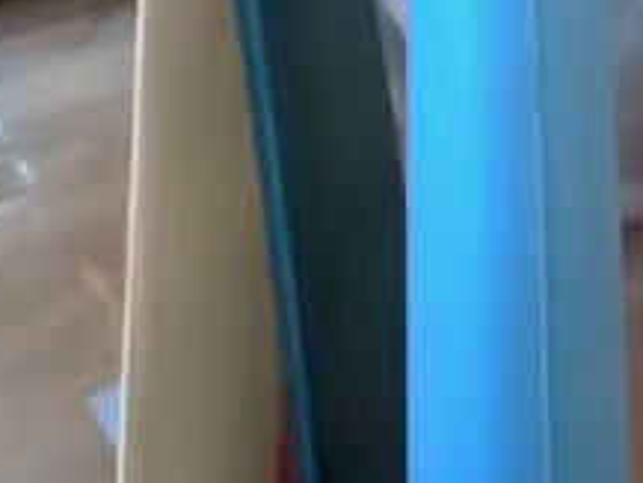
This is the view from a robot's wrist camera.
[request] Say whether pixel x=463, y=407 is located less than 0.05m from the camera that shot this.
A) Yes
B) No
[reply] B)
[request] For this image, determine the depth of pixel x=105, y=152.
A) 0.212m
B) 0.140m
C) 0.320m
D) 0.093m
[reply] A)
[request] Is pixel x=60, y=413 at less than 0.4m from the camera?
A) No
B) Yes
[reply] B)
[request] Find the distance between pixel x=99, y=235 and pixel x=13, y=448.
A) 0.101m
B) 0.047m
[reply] B)
